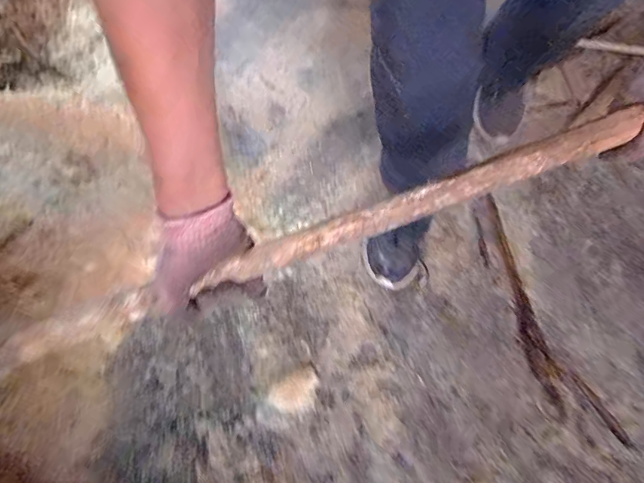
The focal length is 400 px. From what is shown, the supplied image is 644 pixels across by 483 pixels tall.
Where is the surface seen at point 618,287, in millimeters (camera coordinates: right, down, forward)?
(525, 82, 717)

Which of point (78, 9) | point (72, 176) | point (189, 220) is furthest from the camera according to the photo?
point (78, 9)

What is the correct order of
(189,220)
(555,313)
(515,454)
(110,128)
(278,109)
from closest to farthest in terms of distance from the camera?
1. (189,220)
2. (515,454)
3. (555,313)
4. (110,128)
5. (278,109)

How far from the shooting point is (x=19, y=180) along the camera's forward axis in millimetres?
699

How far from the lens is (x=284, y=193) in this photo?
0.818 metres

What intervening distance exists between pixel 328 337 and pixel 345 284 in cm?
10.1

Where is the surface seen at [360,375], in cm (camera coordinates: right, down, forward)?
(6.0, 21.1, 62.6)

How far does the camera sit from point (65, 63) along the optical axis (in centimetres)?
105.5

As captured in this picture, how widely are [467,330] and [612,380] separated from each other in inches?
9.35

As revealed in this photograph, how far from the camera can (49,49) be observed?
105.0 centimetres

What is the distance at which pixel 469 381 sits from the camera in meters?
0.621

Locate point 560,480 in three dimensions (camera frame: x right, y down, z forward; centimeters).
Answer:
(32.0, 32.0, 54.1)

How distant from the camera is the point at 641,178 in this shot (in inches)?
33.41

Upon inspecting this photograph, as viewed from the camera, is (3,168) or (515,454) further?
(3,168)

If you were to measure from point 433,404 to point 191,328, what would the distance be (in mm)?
409

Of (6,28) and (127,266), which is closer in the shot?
(127,266)

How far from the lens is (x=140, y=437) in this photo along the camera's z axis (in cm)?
58.1

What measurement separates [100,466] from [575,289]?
32.17 inches

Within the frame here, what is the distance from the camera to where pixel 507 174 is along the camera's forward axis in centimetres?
42.8

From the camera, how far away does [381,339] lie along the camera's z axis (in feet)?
2.151

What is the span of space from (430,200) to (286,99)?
66.4 cm

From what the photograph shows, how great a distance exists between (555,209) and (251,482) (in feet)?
2.375

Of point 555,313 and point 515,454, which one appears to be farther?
point 555,313
